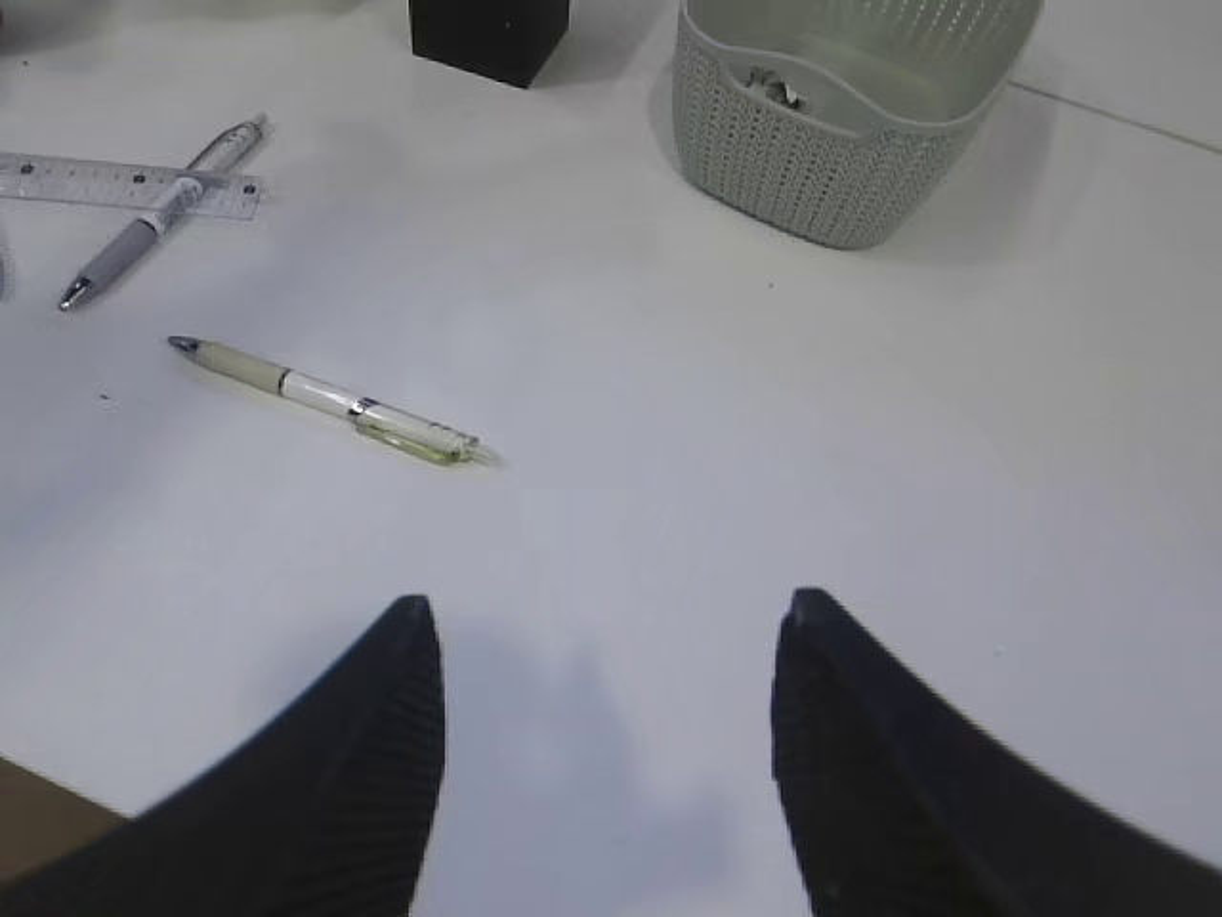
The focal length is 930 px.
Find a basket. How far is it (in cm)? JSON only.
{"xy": [839, 115], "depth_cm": 41.9}
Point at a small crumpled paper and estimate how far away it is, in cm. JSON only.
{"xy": [774, 83], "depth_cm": 42.1}
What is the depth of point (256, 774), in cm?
7.8
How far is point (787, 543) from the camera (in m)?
0.38
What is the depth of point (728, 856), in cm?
31.3
